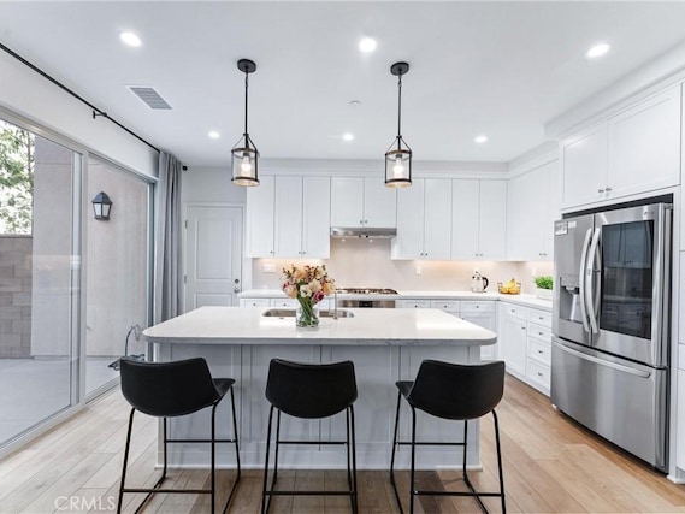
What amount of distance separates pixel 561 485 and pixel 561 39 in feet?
8.84

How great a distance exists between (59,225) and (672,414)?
15.0ft

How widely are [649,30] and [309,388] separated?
277 centimetres

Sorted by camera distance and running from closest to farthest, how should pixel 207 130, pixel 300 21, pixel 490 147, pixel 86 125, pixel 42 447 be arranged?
pixel 300 21 → pixel 42 447 → pixel 86 125 → pixel 207 130 → pixel 490 147

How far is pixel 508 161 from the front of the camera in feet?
16.3

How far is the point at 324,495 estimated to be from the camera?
2.06 metres

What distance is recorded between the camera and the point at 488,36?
2194mm

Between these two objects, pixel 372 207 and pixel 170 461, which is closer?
pixel 170 461

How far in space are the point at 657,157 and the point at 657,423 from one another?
172 cm

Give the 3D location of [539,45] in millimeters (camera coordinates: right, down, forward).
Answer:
(1211, -1305, 2287)

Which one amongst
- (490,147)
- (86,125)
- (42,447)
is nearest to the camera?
(42,447)

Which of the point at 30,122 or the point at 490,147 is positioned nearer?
the point at 30,122

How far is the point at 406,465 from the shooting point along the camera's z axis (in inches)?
93.0

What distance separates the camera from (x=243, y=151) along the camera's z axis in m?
2.45

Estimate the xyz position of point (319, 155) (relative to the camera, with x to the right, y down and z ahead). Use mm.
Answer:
(-301, -1297, 4640)

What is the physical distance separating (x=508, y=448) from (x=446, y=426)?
0.66 metres

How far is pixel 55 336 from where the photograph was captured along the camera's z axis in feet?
9.37

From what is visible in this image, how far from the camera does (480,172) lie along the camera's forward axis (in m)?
4.97

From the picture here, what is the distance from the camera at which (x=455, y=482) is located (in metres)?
2.26

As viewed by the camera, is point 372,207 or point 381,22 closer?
point 381,22

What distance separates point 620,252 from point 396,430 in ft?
6.62

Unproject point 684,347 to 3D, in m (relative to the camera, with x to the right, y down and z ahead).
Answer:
(2.08, 0.55, 2.31)

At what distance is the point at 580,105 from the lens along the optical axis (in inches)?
122
